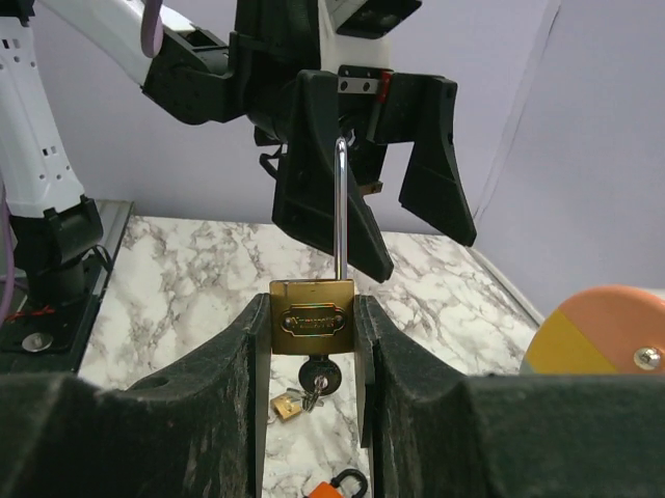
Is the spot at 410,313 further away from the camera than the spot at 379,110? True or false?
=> true
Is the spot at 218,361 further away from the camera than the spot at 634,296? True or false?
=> false
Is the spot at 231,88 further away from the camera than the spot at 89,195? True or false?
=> false
